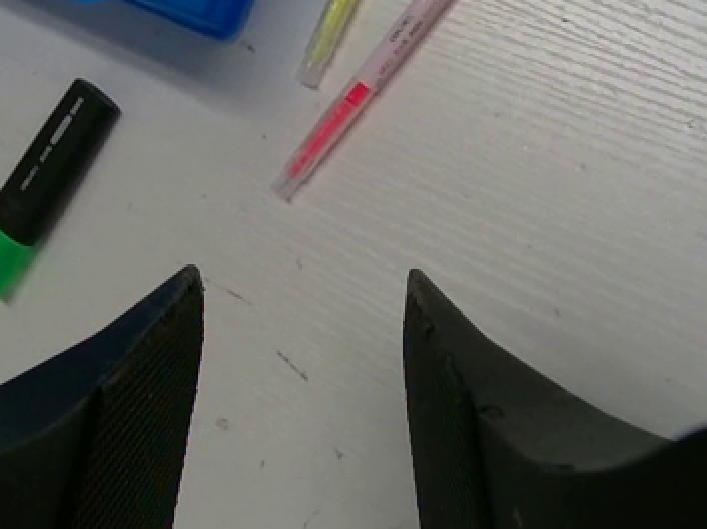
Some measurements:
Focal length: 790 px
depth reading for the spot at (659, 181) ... 25 centimeters
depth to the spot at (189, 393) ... 13 centimeters
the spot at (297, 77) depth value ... 30 centimeters
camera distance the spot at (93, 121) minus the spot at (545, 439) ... 25 centimeters
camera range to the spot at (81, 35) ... 33 centimeters
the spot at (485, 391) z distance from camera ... 9 centimeters
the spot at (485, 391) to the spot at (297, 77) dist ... 23 centimeters
